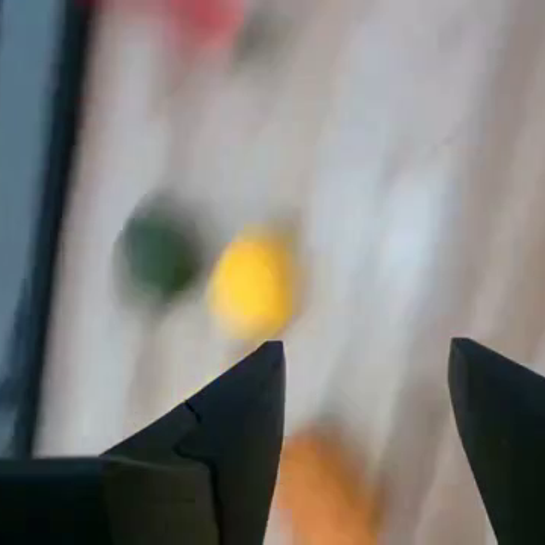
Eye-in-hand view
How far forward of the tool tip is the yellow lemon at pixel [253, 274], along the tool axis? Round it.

21 cm

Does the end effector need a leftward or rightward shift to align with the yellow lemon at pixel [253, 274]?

Left

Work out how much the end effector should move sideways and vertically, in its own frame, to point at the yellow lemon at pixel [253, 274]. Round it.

Left 6 cm and down 5 cm

